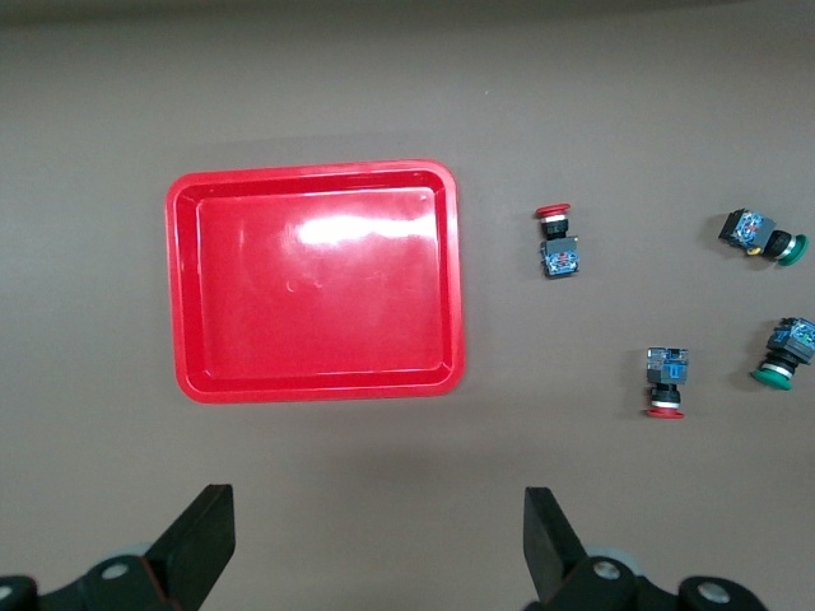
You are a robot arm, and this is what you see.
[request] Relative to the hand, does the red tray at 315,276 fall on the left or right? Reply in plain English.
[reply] For alignment with the red tray at 315,276, the direction of travel is left.
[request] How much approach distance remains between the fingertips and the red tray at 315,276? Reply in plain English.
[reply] Measured along the approach axis, the fingertips are short of the red tray at 315,276 by 42.2 cm.
